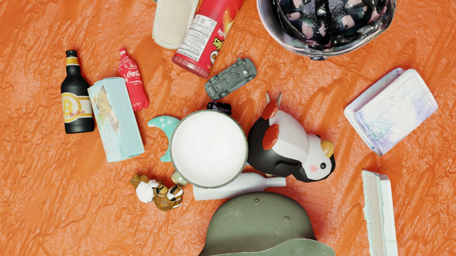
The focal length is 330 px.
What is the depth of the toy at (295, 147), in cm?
67.4
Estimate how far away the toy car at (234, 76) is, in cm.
71.3
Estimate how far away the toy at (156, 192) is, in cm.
70.9
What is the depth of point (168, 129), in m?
0.712
